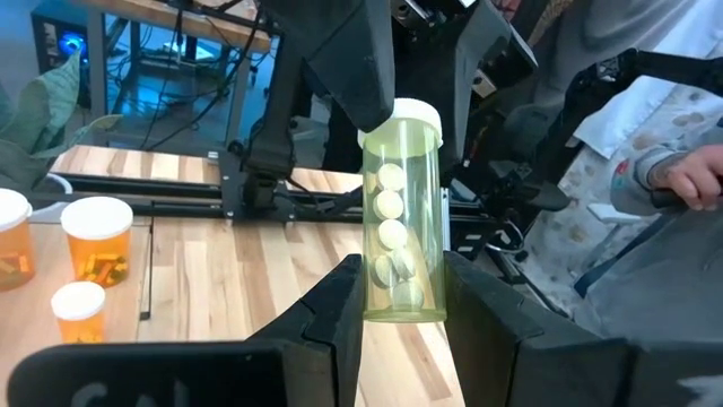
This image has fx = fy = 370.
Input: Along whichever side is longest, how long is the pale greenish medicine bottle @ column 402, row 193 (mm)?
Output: 62 mm.
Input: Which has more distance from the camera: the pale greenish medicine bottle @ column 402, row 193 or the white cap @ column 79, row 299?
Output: The white cap.
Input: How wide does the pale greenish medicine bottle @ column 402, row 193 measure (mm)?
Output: 22 mm.
